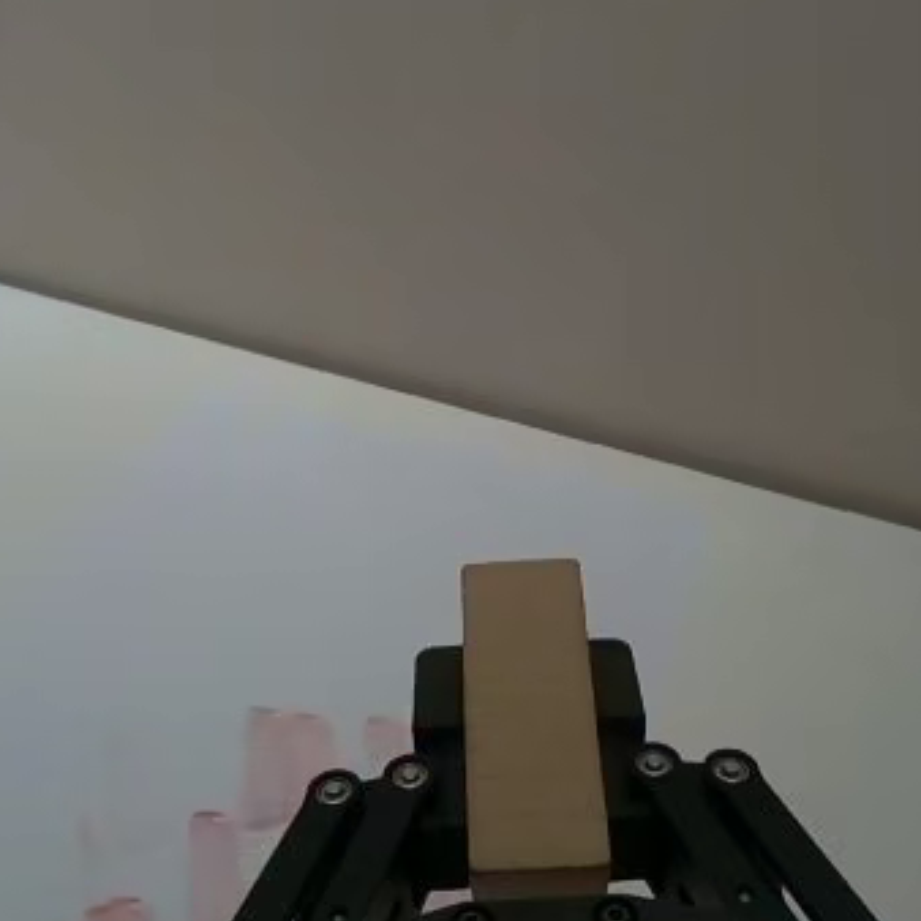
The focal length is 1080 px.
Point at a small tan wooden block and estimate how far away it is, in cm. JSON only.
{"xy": [538, 807], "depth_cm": 14.2}
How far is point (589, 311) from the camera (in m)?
0.423
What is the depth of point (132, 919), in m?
0.275
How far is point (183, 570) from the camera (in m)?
0.373
